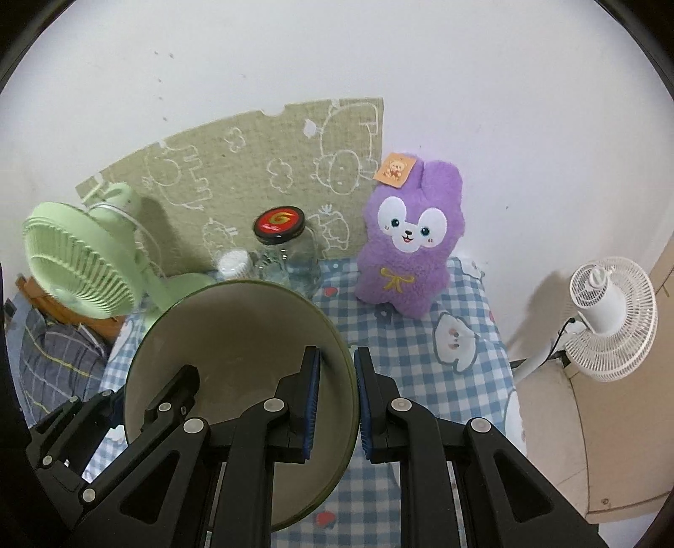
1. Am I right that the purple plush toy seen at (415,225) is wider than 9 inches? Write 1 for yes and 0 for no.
0
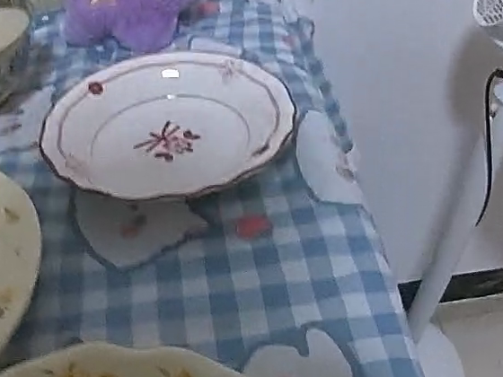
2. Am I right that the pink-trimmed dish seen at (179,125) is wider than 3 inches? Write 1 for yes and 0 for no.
1
